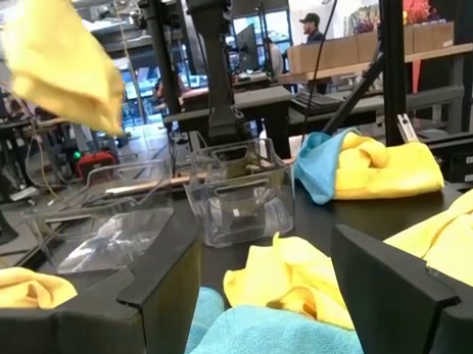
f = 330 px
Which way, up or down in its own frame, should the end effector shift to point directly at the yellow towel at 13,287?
Down.

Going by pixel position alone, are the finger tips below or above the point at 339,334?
Above.

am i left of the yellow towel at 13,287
No.

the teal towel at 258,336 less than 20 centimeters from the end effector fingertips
Yes.

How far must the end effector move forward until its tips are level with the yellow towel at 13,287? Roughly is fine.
0.19 meters.

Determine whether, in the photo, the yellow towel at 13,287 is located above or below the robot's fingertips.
Below.

